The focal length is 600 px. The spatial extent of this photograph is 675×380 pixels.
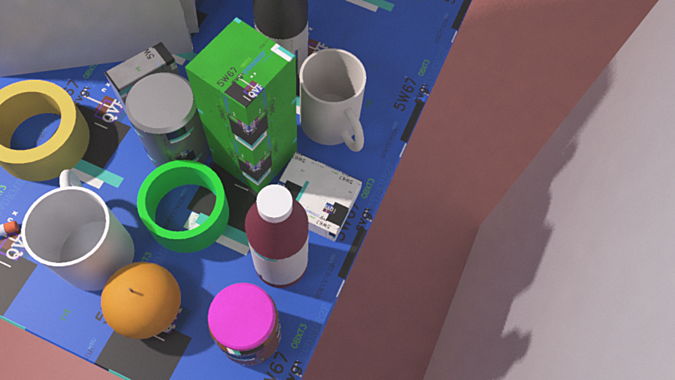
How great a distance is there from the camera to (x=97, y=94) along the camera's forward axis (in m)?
0.748

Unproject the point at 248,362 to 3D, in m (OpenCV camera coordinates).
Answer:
(-0.089, 0.172, 0.602)

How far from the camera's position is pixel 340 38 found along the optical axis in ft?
2.633

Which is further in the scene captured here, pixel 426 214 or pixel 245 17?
pixel 426 214

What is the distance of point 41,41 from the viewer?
0.709m

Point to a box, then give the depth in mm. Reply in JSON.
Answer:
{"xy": [321, 193], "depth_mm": 683}

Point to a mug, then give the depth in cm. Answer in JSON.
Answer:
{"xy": [332, 85], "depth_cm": 74.4}

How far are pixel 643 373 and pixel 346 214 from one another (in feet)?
1.109

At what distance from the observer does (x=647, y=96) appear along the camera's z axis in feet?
2.300

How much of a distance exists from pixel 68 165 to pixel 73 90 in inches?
4.27

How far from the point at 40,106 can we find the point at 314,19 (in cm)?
36.2

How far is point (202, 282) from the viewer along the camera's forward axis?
2.172 ft

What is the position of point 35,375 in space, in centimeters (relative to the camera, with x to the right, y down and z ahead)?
(-72.8, 44.5, 144.8)

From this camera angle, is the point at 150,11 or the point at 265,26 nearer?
the point at 265,26

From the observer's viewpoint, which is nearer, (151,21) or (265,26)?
(265,26)

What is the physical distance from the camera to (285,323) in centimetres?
64.9

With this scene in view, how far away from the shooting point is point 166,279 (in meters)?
0.604

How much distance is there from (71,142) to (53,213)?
9.8 centimetres

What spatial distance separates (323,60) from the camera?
0.694 meters
